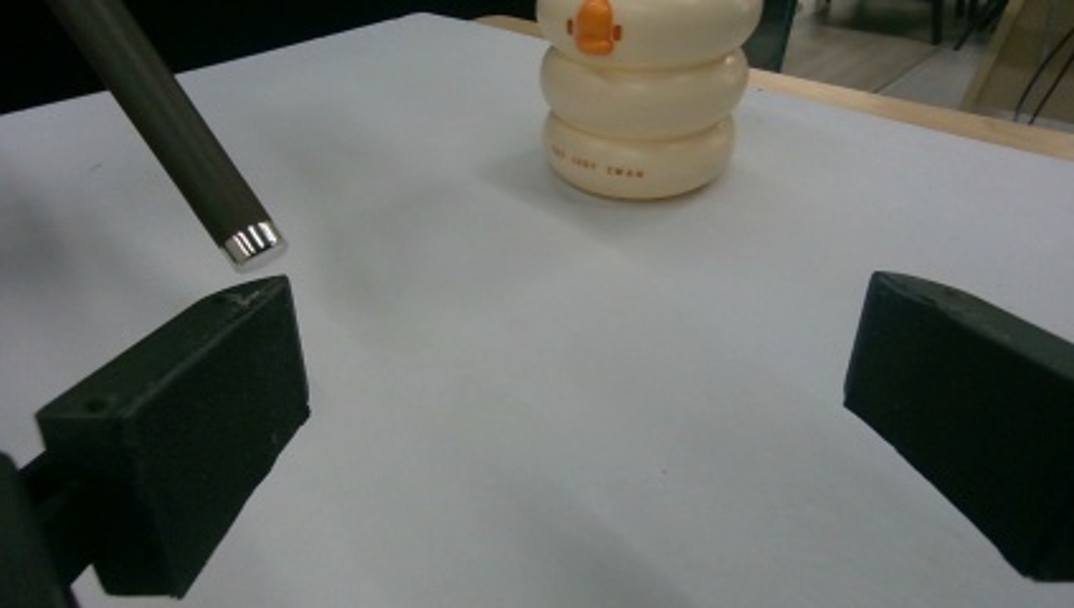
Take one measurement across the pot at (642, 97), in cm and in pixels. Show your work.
Physical size: about 9.1 cm
Edges: (545, 100), (738, 100)
Size in pixels = 738 - 545 = 193 px
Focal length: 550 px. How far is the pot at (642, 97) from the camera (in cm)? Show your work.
Depth = focal length * physical size / size in pixels = 550 * 9.1 / 193 = 25.9 cm
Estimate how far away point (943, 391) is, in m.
0.074
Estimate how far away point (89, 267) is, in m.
0.257
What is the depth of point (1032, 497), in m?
0.064
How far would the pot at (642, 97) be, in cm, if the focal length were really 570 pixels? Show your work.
Depth = focal length * physical size / size in pixels = 570 * 9.1 / 193 = 26.9 cm
